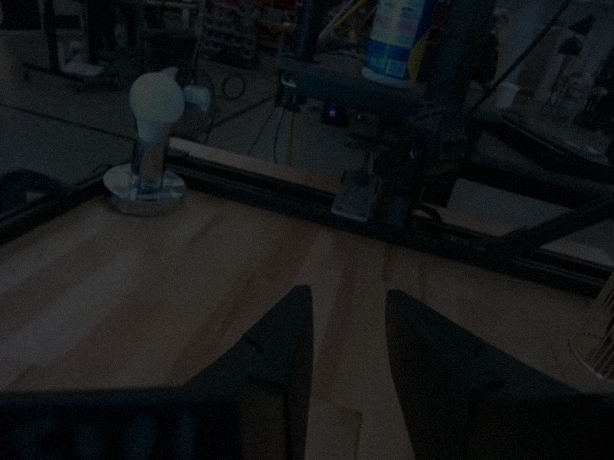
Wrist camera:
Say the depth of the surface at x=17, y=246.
398 mm
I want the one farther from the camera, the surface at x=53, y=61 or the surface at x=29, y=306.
the surface at x=53, y=61
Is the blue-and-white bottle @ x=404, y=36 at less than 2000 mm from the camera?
yes
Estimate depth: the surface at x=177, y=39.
3547 mm
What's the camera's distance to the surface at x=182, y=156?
619 mm
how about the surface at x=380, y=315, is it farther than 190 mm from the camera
yes
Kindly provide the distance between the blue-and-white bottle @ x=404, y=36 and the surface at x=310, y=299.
764 mm
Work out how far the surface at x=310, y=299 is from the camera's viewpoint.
98 mm
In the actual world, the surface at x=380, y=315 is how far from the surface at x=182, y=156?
386 mm
